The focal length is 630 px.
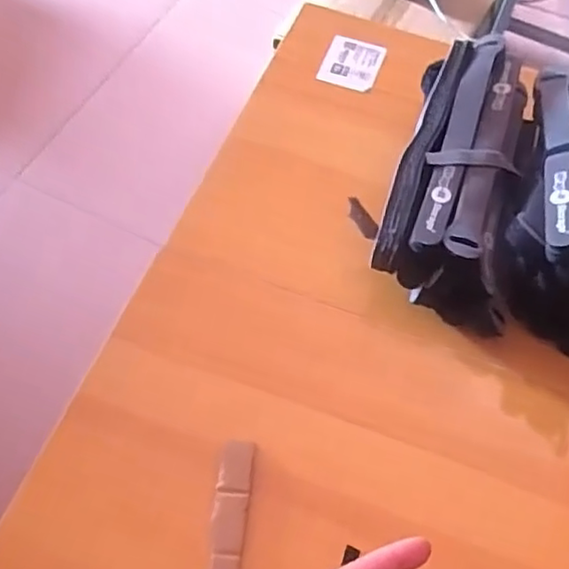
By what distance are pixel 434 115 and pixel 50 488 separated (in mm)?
369

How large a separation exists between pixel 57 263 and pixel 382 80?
0.80m

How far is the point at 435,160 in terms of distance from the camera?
437 mm

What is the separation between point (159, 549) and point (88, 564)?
0.190 ft

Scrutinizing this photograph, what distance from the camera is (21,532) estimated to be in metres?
0.40

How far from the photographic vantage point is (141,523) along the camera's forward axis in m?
0.47

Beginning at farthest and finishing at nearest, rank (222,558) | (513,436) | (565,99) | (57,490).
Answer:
(513,436)
(565,99)
(57,490)
(222,558)

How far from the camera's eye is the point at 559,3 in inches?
53.59

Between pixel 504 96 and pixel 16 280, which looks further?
pixel 16 280

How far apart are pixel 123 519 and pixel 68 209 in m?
0.80

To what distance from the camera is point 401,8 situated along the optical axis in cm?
109.5

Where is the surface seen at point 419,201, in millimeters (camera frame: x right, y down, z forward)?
(92, -56, 427)

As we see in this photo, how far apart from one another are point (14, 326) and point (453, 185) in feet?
3.19

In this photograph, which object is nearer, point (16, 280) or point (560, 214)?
point (560, 214)

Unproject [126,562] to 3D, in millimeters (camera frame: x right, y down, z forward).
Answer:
(-120, 213, 471)

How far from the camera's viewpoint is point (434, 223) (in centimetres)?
41.2

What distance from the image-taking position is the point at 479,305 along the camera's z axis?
1.397 feet

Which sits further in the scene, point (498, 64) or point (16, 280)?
point (16, 280)

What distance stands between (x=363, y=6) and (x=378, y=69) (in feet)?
1.91

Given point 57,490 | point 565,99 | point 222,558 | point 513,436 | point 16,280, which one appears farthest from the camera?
point 16,280

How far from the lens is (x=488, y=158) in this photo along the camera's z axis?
0.44m

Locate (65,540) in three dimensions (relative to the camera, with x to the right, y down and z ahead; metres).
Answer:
(-0.150, 0.177, 0.430)

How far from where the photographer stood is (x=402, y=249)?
0.42 m
